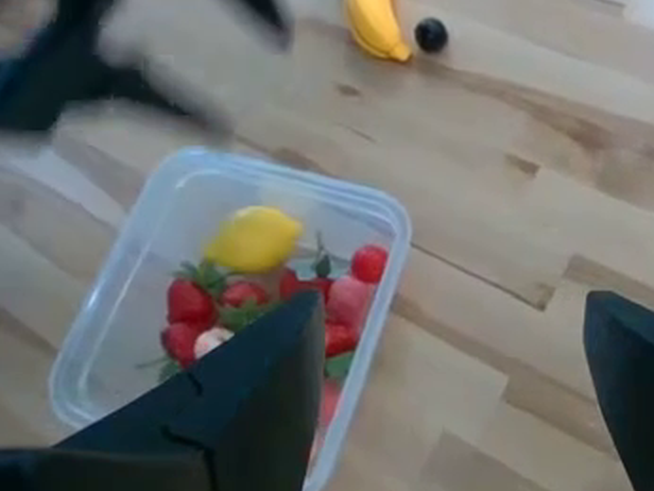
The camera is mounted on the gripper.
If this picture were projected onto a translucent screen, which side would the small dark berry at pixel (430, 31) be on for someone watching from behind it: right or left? left
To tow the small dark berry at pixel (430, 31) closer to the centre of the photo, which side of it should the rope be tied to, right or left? left
